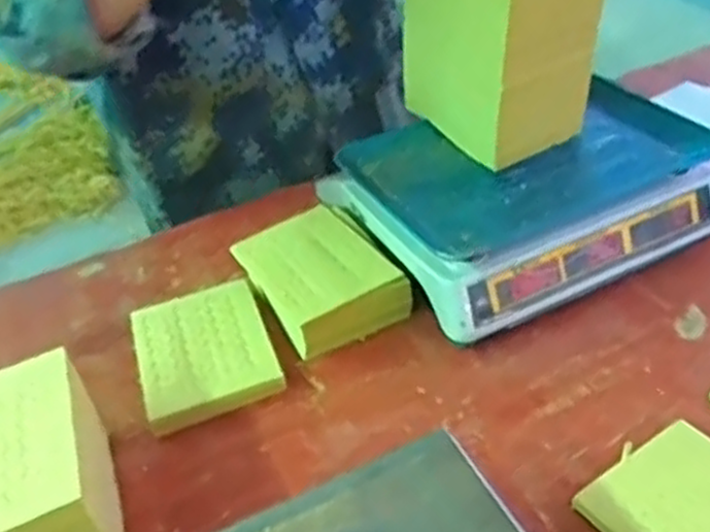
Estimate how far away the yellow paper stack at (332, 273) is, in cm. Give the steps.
Endpoints: (287, 219), (366, 336)
True span: about 13.9 cm
Span in the image = sqrt((366 - 287)^2 + (336 - 219)^2) = 141 px
Focal length: about 810 px
Distance = focal length * true span / span in the image = 810 * 13.9 / 141 = 79.9 cm
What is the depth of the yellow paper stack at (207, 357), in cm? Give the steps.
Endpoints: (139, 379), (267, 332)
True span: about 12.7 cm
Span in the image = sqrt((267 - 139)^2 + (379 - 332)^2) = 136 px
Distance = focal length * true span / span in the image = 810 * 12.7 / 136 = 75.6 cm
